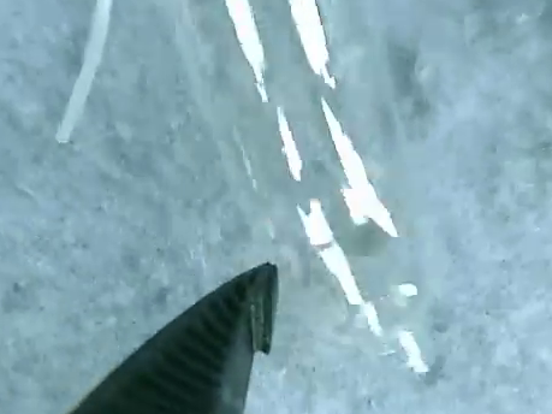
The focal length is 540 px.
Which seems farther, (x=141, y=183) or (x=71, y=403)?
(x=71, y=403)

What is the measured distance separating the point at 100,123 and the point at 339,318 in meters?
0.08

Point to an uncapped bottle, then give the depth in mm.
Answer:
(312, 130), 135 mm

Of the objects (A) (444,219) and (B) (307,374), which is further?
(B) (307,374)

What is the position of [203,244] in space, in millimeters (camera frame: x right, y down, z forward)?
(-19, 10, 149)

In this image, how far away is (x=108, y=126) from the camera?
0.14m

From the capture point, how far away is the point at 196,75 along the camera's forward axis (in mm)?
132

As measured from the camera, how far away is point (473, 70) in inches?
4.96

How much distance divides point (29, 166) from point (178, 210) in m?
0.04

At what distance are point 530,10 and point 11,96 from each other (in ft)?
0.41

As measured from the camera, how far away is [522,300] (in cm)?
14.8

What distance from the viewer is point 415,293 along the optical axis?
150 millimetres

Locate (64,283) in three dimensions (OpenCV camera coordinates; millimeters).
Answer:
(-58, 21, 158)

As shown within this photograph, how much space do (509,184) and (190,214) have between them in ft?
0.28

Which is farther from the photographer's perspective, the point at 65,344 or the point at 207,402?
the point at 65,344

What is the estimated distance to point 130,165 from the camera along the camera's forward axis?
142 millimetres

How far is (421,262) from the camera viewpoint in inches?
5.77

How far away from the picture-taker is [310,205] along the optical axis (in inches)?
5.61
